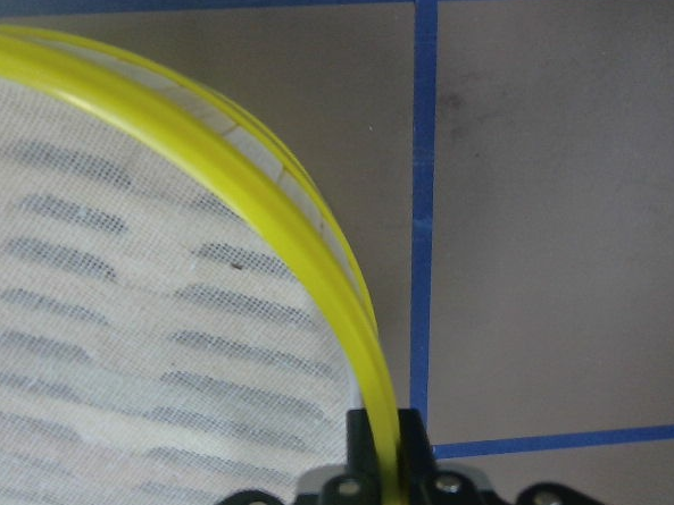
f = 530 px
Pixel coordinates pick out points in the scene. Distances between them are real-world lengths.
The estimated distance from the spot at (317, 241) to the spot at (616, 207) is one hundred ninety-seven millimetres.
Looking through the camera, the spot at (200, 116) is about one hundred seventeen millimetres away.
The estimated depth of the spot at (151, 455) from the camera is one hundred seventy-seven millimetres.
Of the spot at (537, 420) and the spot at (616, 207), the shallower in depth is the spot at (616, 207).
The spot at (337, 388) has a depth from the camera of one hundred sixty-one millimetres.
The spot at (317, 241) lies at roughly one hundred twenty millimetres from the camera.
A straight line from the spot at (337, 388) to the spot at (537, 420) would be one hundred eighty-three millimetres long.
